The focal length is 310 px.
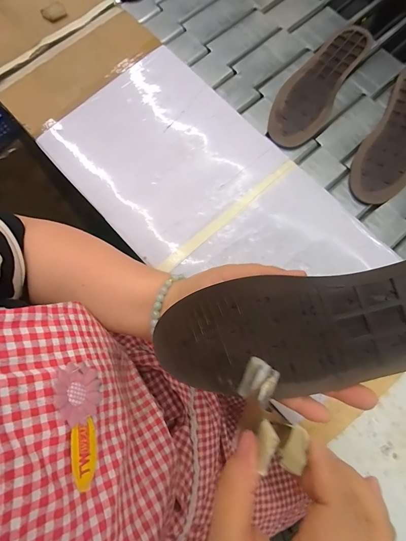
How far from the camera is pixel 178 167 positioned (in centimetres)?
42.8

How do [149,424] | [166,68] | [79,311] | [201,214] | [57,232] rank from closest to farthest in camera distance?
[79,311], [149,424], [57,232], [201,214], [166,68]

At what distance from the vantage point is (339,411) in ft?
1.123

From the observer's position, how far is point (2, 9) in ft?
1.629

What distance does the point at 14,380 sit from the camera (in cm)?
18.0

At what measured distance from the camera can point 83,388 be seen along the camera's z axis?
0.211m

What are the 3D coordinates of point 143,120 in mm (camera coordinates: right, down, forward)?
(-87, -218, 445)

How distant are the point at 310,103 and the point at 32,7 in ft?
1.545

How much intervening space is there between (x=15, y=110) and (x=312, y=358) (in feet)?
1.727

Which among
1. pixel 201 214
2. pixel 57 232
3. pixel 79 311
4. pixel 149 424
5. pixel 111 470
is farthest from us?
pixel 201 214

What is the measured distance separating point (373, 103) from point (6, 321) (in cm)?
59.8

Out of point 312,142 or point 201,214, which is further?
point 312,142

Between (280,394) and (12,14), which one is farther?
(12,14)

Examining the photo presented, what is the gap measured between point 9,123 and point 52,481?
2.421 ft

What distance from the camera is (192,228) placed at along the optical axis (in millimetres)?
406

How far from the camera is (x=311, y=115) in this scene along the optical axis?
0.494 meters

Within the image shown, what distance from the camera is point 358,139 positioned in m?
0.487

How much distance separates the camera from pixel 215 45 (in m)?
0.538

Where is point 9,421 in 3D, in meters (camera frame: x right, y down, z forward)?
(-0.109, 0.086, 0.173)

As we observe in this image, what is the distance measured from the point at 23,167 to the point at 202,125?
540mm

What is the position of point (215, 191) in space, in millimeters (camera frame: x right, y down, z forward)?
(17, -109, 418)

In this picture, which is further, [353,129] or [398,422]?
[353,129]

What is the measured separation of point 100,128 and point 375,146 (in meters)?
0.419
